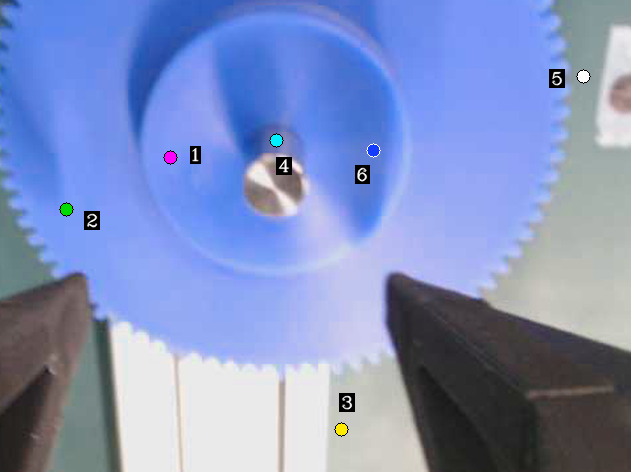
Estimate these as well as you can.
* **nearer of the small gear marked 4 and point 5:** The small gear marked 4.
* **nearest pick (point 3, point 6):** Point 6.
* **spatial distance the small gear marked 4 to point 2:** 0.053 meters.
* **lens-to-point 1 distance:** 0.168 meters.
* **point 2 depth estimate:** 0.182 meters.
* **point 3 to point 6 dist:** 0.133 meters.
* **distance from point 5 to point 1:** 0.123 meters.
